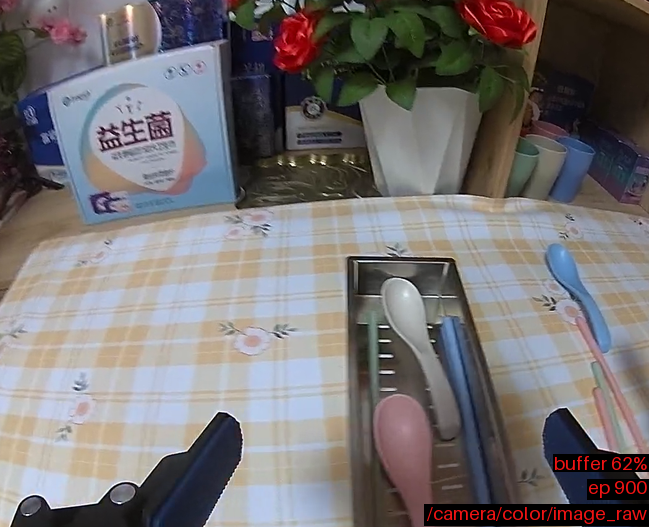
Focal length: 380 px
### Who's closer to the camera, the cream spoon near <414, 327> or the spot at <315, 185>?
the cream spoon near <414, 327>

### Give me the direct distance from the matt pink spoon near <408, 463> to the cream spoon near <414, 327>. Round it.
Roughly 12 cm.

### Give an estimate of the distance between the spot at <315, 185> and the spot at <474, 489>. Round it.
Straight line: 48 cm.

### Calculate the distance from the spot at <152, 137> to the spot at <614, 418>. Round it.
Around 62 cm, point to point.

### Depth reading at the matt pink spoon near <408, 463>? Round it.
It's roughly 21 cm from the lens.

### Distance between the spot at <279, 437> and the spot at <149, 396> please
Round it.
Approximately 11 cm.

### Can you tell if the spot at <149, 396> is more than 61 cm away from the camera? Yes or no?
no

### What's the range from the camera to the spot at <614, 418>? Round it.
22 cm or so.

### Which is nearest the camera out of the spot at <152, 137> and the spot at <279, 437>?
Going with the spot at <279, 437>.

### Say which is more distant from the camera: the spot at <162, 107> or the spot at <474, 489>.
The spot at <162, 107>, it's more distant.

